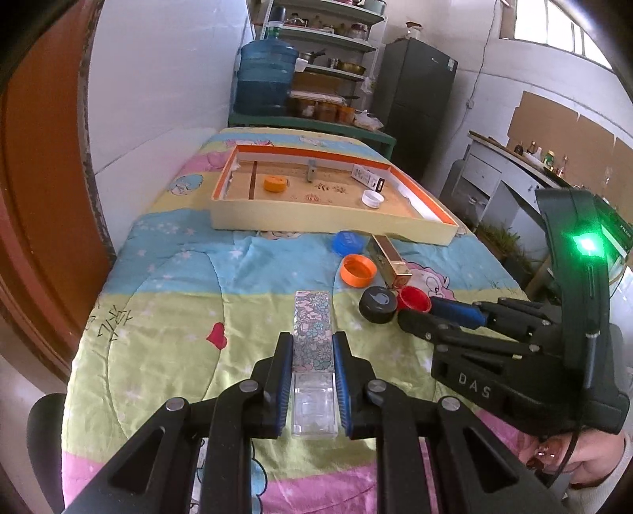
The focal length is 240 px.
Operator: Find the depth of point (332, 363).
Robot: roughly 11 cm
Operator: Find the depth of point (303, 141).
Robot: roughly 60 cm
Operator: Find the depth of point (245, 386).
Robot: roughly 8 cm
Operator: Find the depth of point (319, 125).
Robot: roughly 95 cm
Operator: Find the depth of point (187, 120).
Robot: roughly 34 cm
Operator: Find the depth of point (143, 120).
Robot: roughly 19 cm
